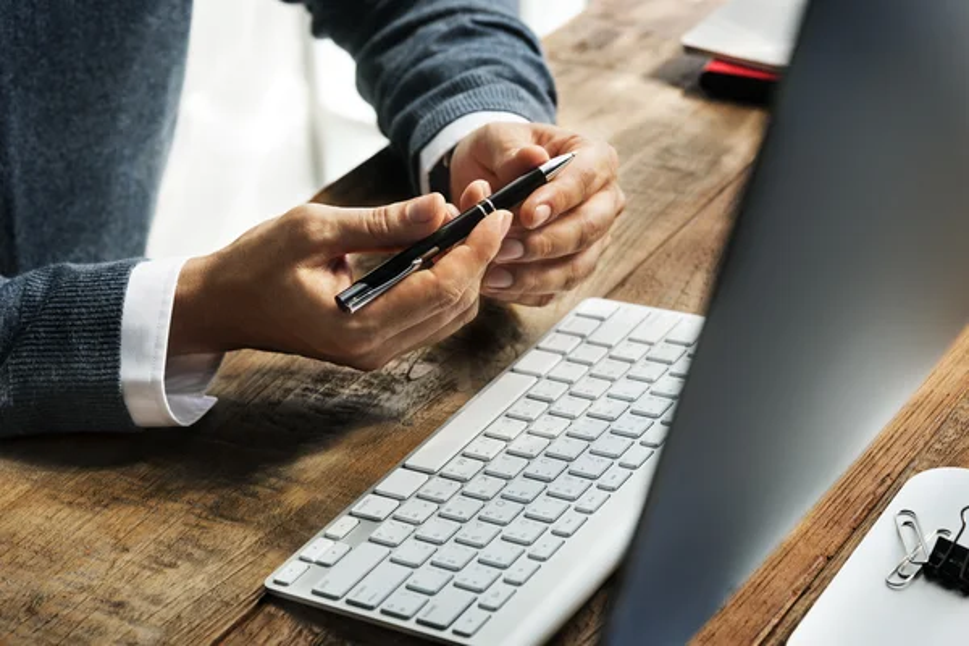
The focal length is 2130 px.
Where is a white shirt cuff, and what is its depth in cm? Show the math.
Position in the image: (151, 359)
Edge pixels: (144, 262), (173, 425)
Span in pixels = √((173 − 144)² + (425 − 262)²) = 166 px
Real span ≈ 7.9 cm
Depth = focal length × real span / span in pixels = 2130 × 7.9 / 166 = 101.4 cm
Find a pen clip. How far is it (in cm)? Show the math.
Position in the image: (377, 289)
Edge pixels: (343, 307), (423, 262)
Span in pixels = √((423 − 343)² + (307 − 262)²) = 92 px
Real span ≈ 4.3 cm
Depth = focal length × real span / span in pixels = 2130 × 4.3 / 92 = 99.6 cm
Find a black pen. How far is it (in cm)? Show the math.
Position in the image: (446, 238)
Edge pixels: (339, 307), (574, 154)
Span in pixels = √((574 − 339)² + (307 − 154)²) = 280 px
Real span ≈ 13.3 cm
Depth = focal length × real span / span in pixels = 2130 × 13.3 / 280 = 101.2 cm
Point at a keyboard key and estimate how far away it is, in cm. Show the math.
Position in the image: (469, 422)
Edge pixels: (414, 469), (525, 375)
Span in pixels = √((525 − 414)² + (469 − 375)²) = 145 px
Real span ≈ 6.7 cm
Depth = focal length × real span / span in pixels = 2130 × 6.7 / 145 = 98.4 cm
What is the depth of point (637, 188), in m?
1.22
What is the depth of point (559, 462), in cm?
94.0
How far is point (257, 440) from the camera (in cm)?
99.6
